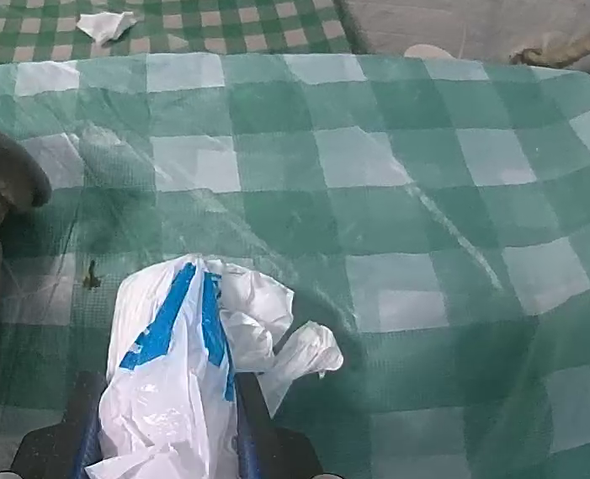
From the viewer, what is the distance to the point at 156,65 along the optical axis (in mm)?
231

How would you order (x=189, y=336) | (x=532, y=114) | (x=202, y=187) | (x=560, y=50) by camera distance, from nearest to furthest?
(x=189, y=336)
(x=202, y=187)
(x=532, y=114)
(x=560, y=50)

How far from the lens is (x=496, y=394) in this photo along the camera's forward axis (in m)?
0.17

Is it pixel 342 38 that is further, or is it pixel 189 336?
pixel 342 38

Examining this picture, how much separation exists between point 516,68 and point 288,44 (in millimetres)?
532

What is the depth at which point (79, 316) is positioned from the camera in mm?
169

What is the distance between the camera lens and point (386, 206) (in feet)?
0.68

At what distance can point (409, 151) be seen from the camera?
222mm

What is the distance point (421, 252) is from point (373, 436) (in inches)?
2.84

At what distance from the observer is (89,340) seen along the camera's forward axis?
16.5cm

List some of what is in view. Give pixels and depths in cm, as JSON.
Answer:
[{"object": "darker checked mat", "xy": [172, 1], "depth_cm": 76.6}]

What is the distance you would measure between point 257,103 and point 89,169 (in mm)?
78

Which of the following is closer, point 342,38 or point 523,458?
point 523,458

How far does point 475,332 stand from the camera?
0.18 m

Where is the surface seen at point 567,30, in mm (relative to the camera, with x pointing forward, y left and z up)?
(1005, -651, 463)

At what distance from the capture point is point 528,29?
3.310 ft

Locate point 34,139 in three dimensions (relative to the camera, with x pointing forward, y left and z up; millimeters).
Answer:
(203, 111, 45)

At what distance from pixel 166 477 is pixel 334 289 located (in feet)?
0.38
